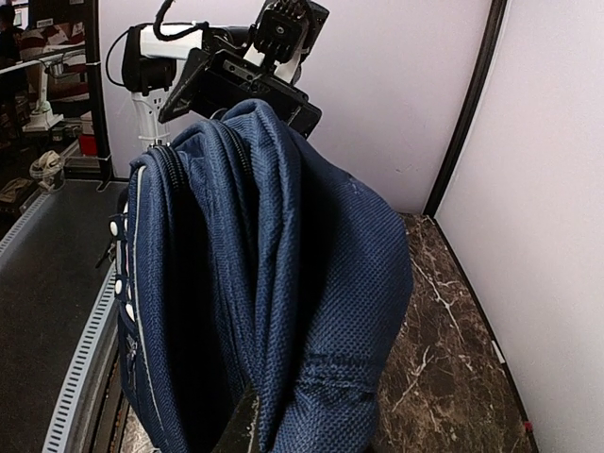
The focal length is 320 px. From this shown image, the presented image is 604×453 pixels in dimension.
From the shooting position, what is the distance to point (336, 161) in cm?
88.9

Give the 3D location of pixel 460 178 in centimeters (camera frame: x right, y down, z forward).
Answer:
(48.1, -14.1, 84.6)

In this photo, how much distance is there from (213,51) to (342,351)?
29.0cm

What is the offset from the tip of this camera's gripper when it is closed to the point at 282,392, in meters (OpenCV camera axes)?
(-0.003, -0.011, -0.021)

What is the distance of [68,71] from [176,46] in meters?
0.639

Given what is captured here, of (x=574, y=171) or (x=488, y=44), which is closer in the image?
(x=574, y=171)

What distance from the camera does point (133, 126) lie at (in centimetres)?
79.2

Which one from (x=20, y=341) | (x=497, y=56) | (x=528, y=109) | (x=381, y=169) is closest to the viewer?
(x=20, y=341)

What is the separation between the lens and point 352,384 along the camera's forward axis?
74 millimetres

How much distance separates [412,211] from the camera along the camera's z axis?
1.011m

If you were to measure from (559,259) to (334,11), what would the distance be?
71.5 centimetres

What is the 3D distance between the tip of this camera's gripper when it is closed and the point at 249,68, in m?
0.272

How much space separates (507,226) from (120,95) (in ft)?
3.348

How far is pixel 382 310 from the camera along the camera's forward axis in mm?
85

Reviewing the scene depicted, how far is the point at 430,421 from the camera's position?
44.8cm

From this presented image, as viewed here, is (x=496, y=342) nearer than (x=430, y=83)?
Yes

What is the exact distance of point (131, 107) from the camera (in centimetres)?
75.6

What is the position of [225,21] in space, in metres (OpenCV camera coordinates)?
(-0.160, -0.483, 0.642)

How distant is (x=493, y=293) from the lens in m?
0.658

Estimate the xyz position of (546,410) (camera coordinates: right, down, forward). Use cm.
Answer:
(48.3, 34.8, 41.6)

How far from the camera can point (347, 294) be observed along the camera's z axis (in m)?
0.085

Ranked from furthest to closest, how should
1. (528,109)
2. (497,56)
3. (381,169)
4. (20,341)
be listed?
(381,169) > (497,56) > (528,109) > (20,341)

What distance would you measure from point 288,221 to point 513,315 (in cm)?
71.0

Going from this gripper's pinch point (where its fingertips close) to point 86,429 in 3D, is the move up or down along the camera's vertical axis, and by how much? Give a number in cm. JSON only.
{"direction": "down", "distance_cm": 25.4}

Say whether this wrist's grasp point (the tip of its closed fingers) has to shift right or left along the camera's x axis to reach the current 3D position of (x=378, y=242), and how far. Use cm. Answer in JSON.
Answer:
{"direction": "right", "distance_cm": 2.5}

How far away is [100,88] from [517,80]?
1048 millimetres

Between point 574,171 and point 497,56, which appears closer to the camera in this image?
point 574,171
